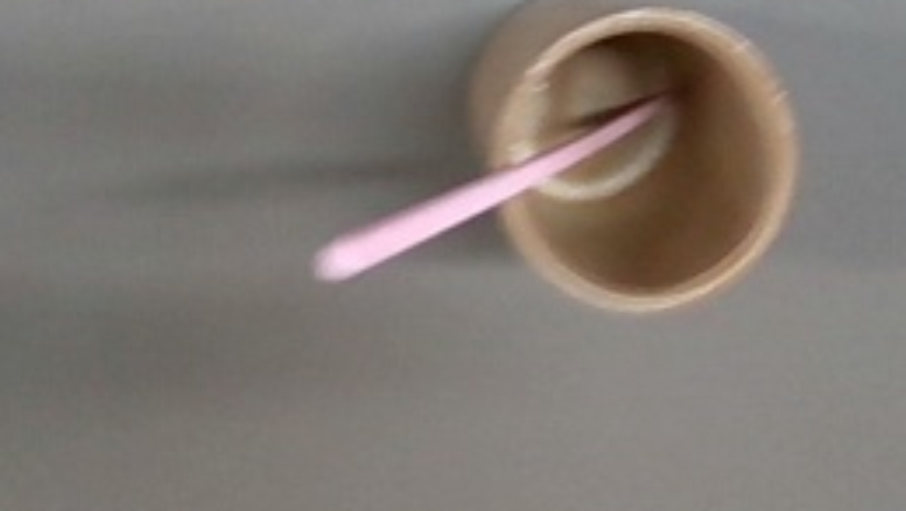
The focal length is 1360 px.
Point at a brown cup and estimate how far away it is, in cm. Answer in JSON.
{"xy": [666, 215], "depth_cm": 42.1}
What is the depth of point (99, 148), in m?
0.47
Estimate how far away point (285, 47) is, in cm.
46.4
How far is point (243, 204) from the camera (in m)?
0.47
